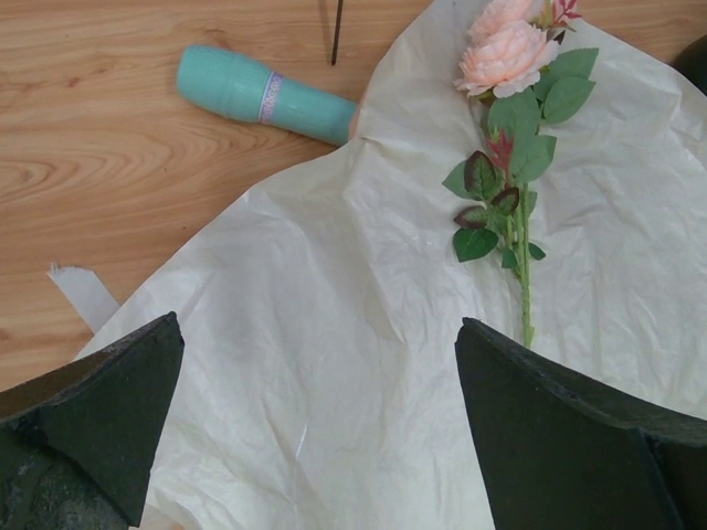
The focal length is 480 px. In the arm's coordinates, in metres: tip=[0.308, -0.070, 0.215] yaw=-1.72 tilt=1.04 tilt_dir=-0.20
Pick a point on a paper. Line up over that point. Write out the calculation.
Paper: at (319, 289)
Where the gripper would land: (298, 333)
Gap right in the picture ~ 0.013 m
Gap up in the picture ~ 0.028 m
Picture right, in the arm's axes = (cos(yaw), sin(yaw)) = (cos(-1.72), sin(-1.72)) = (-0.149, -0.989)
Picture up, in the arm's axes = (-sin(yaw), cos(yaw)) = (0.989, -0.149)
Move = gap right * picture right + gap up * picture up = 0.013 * (-0.149, -0.989) + 0.028 * (0.989, -0.149) = (0.026, -0.017) m
Goal = tip + move = (0.308, -0.070) + (0.026, -0.017) = (0.334, -0.087) m
Length of the move = sqrt(0.026**2 + (-0.017)**2) = 0.031 m
Lined up before the move (within 0.02 m)? 0.031 >= 0.02, so no
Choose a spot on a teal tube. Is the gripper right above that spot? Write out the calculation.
Teal tube: at (225, 82)
Where the gripper would land: (298, 333)
Gap right in the picture ~ -0.053 m
Gap up in the picture ~ 0.168 m
Picture right, in the arm's axes = (cos(yaw), sin(yaw)) = (cos(-1.72), sin(-1.72)) = (-0.149, -0.989)
Picture up, in the arm's axes = (-sin(yaw), cos(yaw)) = (0.989, -0.149)
Move = gap right * picture right + gap up * picture up = -0.053 * (-0.149, -0.989) + 0.168 * (0.989, -0.149) = (0.174, 0.027) m
Goal = tip + move = (0.308, -0.070) + (0.174, 0.027) = (0.482, -0.043) m
Length of the move = sqrt(0.174**2 + 0.027**2) = 0.176 m
Lined up (within 0.02 m)? 0.176 >= 0.02, so no
